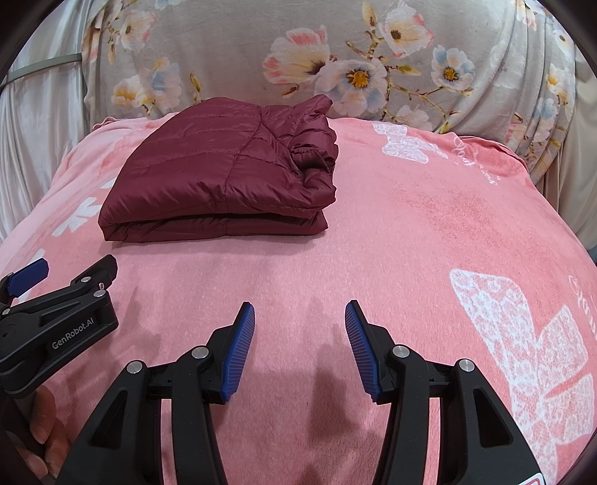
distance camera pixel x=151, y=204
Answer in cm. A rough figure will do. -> 17 centimeters.
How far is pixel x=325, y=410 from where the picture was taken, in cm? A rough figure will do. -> 10 centimeters.
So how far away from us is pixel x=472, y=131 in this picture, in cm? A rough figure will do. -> 52 centimeters.
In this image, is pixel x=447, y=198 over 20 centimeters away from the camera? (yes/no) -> Yes.
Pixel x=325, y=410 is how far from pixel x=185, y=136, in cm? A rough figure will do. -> 29 centimeters.
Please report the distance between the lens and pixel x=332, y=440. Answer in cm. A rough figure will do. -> 9 centimeters.
